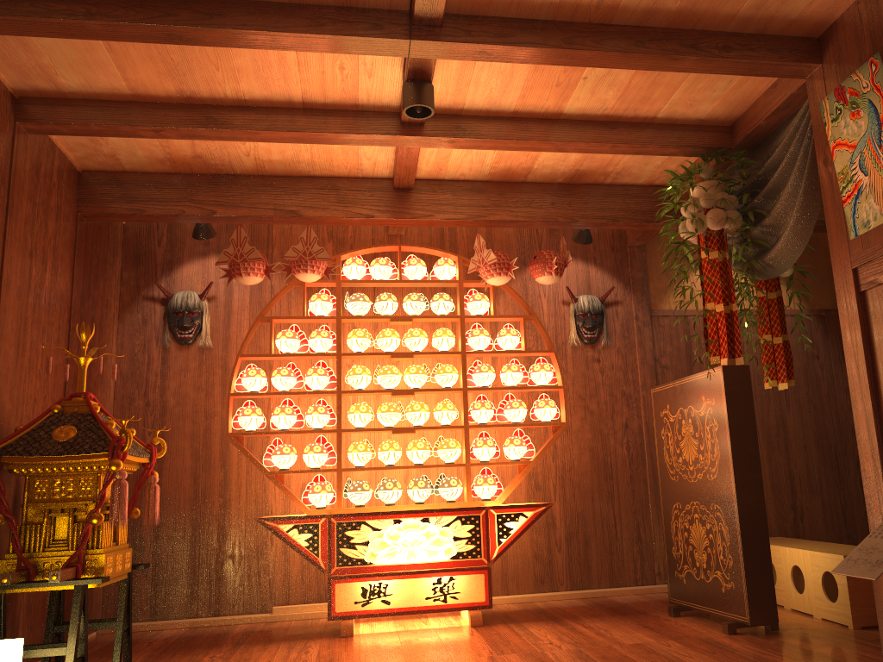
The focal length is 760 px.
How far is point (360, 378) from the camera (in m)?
4.385
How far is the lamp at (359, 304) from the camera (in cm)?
456.2
